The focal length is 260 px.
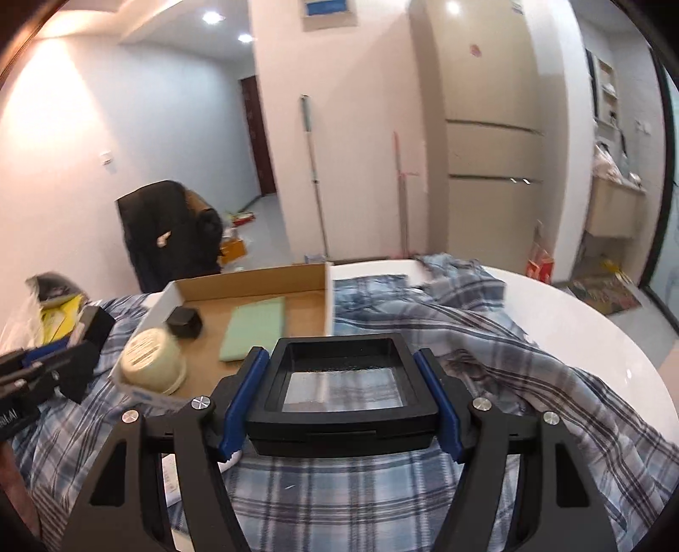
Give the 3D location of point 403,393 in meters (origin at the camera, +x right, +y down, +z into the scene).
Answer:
(0.025, 0.043, 0.094)

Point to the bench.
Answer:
(572, 323)

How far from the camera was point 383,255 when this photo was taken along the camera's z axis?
172.5 centimetres

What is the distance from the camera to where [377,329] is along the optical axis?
26.2 centimetres

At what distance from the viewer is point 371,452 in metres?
0.08

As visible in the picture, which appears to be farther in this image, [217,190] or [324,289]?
[217,190]

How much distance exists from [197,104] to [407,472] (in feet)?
11.50

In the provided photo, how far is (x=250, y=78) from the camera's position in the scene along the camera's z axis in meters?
3.04

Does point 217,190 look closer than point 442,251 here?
No

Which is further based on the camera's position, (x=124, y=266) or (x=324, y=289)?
(x=124, y=266)

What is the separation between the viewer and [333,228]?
5.423 feet

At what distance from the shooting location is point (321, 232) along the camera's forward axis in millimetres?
1678

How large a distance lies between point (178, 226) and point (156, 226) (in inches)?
5.71

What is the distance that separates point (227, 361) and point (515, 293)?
362 mm

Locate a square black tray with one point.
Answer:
(341,382)

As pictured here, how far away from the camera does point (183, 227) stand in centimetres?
122.0

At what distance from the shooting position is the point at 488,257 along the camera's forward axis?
1.17 metres

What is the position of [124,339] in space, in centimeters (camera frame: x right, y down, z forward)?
(-31.0, 8.1, 27.7)

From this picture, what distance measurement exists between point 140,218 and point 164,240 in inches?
8.05
